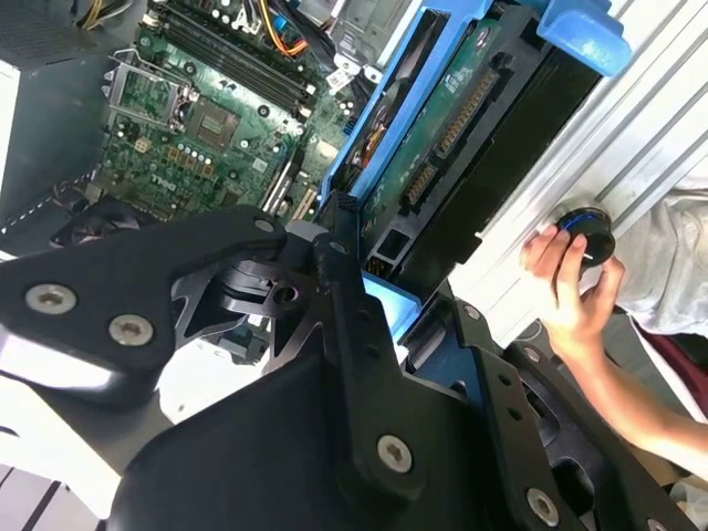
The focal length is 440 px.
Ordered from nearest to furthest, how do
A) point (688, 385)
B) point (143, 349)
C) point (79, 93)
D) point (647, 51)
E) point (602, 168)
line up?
point (143, 349), point (79, 93), point (647, 51), point (602, 168), point (688, 385)

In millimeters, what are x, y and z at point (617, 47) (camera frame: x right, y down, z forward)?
(57, -47, 93)

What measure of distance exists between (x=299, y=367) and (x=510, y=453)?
3.9cm

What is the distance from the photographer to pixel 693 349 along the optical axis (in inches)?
32.88

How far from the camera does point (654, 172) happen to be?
46.1cm

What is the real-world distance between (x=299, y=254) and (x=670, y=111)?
1.559 feet

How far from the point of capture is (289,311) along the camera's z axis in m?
0.108

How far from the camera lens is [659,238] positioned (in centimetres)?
71.5

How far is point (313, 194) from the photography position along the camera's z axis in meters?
0.451

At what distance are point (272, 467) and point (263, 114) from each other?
0.404m

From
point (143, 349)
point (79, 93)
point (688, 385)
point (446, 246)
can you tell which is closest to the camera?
point (143, 349)

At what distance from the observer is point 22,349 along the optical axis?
5.9cm

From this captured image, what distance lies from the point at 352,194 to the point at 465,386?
0.278ft

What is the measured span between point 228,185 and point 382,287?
37.5cm

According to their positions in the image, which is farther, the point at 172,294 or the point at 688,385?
the point at 688,385

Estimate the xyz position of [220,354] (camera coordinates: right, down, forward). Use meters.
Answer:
(-0.113, 0.078, 0.377)

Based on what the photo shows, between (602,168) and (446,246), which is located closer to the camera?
(446,246)

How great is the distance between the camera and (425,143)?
120 mm

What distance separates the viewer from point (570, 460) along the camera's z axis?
0.317 feet

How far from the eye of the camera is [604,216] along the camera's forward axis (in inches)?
18.22

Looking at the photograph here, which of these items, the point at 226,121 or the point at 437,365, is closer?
the point at 437,365

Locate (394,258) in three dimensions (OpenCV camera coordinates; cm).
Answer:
(1.2, -0.2, 12.9)

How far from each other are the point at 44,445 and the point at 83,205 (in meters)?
0.393
